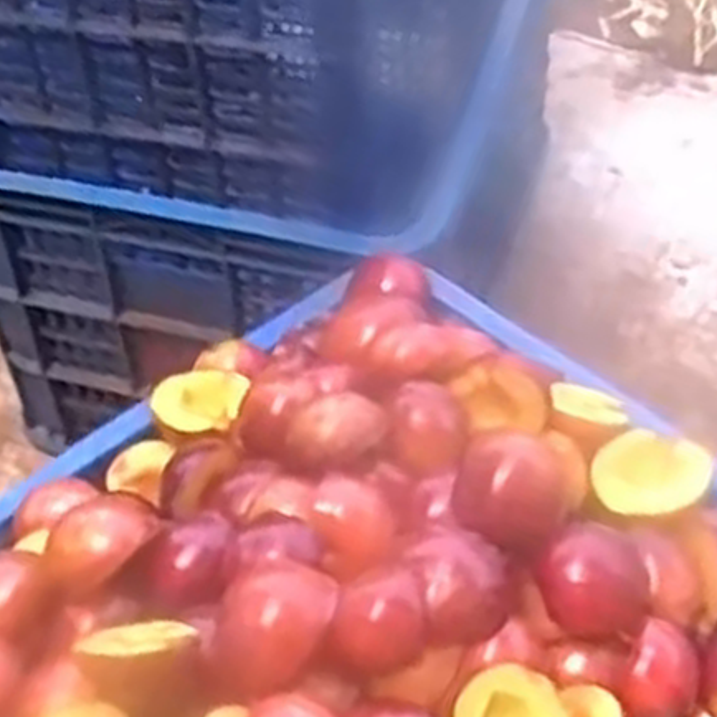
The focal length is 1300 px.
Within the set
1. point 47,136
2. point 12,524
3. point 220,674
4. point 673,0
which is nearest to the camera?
point 220,674

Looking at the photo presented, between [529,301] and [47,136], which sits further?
[529,301]

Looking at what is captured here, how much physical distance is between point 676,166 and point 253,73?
623mm

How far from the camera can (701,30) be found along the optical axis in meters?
1.497

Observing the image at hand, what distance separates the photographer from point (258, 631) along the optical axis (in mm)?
520

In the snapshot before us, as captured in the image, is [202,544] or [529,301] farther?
[529,301]

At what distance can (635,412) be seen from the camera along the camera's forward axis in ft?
2.287

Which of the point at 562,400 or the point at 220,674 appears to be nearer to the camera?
the point at 220,674

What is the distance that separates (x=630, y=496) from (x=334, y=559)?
141mm

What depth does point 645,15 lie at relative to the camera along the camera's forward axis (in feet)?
5.039

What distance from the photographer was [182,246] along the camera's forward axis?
2.884 ft

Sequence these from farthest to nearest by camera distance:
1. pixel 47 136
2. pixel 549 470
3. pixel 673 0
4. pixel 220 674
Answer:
pixel 673 0
pixel 47 136
pixel 549 470
pixel 220 674

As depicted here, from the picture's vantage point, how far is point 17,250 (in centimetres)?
92.6

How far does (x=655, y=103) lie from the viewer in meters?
1.374

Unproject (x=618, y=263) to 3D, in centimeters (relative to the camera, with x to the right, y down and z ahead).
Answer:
(23.4, -8.7, 119.3)

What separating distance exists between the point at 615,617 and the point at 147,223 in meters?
0.443

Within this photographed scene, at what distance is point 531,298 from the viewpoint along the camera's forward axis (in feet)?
3.628

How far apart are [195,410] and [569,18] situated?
40.21 inches

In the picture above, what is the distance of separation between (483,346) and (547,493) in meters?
0.112

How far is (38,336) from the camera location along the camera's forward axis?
1.002 m

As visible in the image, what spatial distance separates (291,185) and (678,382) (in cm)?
40.2

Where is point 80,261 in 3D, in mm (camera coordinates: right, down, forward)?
(-201, -70, 929)

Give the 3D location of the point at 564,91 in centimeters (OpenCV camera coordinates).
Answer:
(21.9, -28.5, 139.3)
